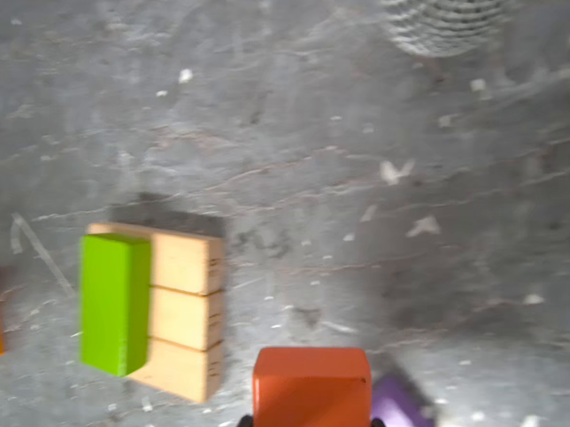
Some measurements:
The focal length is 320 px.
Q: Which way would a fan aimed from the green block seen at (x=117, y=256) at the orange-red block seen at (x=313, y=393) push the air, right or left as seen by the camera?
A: right
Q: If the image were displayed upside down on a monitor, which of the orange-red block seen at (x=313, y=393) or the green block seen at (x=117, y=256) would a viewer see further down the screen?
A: the green block
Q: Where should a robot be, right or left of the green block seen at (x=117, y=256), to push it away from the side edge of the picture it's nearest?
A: left
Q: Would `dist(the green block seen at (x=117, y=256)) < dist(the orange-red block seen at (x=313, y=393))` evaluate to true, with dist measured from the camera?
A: no
